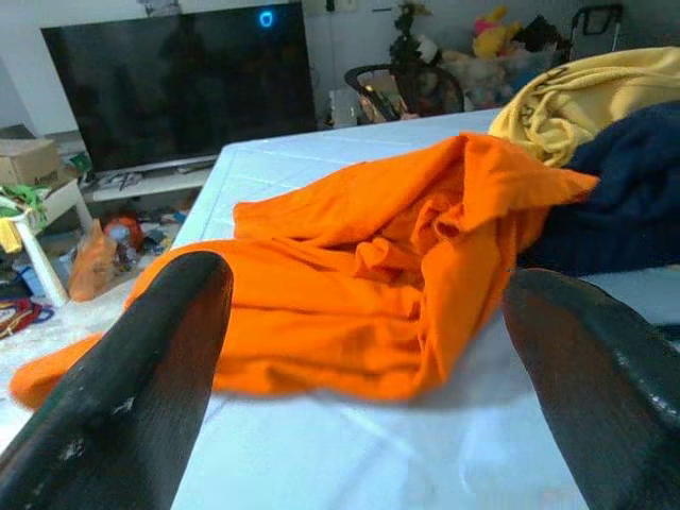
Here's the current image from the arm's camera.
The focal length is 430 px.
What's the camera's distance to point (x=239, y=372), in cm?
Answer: 21.9 centimetres
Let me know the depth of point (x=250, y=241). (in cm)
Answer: 33.1 centimetres
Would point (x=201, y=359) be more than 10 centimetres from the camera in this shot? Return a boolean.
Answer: false
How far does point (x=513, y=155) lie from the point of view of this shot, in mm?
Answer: 213 millimetres
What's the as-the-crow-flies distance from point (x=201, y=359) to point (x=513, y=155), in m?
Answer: 0.186 metres
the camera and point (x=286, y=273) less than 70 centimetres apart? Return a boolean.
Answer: true
